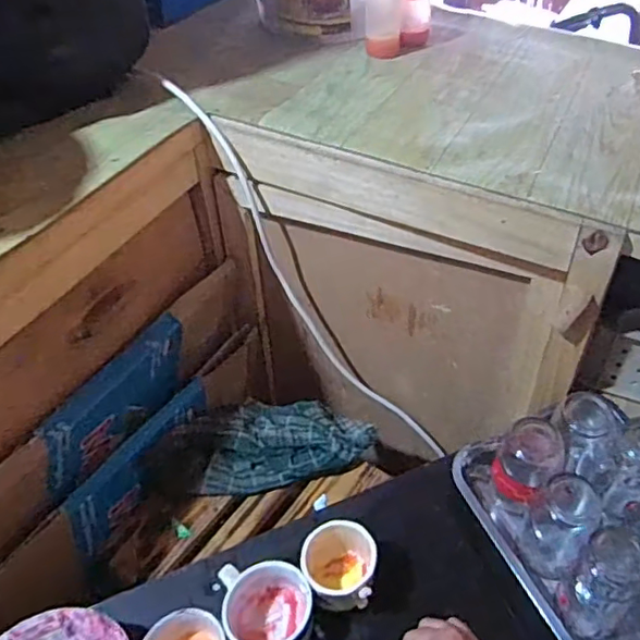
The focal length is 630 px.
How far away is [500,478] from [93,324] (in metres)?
0.53

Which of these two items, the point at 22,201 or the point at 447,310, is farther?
the point at 447,310

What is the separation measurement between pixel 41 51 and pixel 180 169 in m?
0.20

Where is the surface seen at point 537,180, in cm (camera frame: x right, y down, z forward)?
(28.0, -18.0, 75.9)

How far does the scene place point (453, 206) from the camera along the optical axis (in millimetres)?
774

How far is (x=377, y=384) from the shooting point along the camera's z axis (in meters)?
1.11

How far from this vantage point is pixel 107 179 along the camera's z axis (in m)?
0.78

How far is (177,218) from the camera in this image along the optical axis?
3.061 feet

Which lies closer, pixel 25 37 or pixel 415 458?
pixel 25 37

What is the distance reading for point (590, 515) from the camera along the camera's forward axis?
0.66m

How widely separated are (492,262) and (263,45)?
53.4 cm

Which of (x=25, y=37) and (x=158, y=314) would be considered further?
(x=158, y=314)

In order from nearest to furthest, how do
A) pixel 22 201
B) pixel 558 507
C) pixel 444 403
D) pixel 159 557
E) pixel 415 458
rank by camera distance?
1. pixel 558 507
2. pixel 22 201
3. pixel 159 557
4. pixel 444 403
5. pixel 415 458

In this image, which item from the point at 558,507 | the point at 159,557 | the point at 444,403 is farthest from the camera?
the point at 444,403

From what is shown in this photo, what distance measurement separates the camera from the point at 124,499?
928 mm

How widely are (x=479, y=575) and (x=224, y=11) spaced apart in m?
1.01

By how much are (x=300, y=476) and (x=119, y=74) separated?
1.990 feet

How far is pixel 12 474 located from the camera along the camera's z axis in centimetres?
74.2

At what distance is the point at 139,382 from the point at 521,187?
0.57 metres

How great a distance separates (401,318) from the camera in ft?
3.27

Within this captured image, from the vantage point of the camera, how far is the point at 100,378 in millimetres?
855

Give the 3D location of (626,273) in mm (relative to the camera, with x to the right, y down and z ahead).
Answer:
(515, -78, 973)

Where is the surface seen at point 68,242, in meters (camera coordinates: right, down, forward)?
(-0.271, -0.089, 0.763)
